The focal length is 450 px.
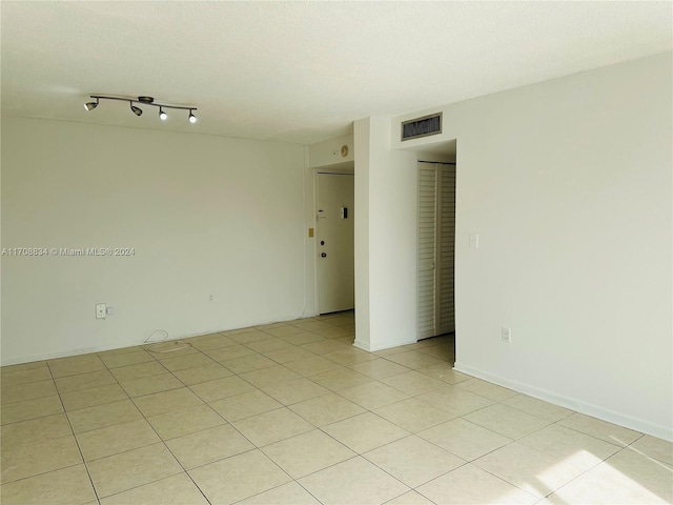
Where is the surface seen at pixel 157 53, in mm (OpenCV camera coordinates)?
(-1108, -1232, 2812)

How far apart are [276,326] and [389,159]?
8.72 ft

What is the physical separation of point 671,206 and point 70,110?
4.87 m

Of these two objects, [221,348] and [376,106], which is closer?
[376,106]

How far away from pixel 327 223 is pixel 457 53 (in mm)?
3967

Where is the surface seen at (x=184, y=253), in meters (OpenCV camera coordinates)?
(-1.81, 0.01, 5.41)

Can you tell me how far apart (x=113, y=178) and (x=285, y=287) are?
99.3 inches

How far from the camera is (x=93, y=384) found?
3949mm

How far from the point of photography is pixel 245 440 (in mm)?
2934

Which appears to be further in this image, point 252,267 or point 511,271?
point 252,267

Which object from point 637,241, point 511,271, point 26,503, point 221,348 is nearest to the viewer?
point 26,503

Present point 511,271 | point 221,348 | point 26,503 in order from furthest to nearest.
point 221,348
point 511,271
point 26,503

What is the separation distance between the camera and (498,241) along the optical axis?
3.77 meters

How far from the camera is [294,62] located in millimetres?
2959

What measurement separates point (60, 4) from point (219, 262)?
3.73 m

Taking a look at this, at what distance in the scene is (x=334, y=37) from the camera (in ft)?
8.39

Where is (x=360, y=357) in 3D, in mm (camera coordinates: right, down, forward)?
(241, 1066, 4633)

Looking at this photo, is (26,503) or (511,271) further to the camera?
(511,271)

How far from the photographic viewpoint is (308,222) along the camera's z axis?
6.40m

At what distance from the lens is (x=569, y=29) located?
248 cm

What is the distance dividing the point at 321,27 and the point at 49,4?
131 centimetres

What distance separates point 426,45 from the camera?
8.85 feet

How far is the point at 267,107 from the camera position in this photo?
417 centimetres
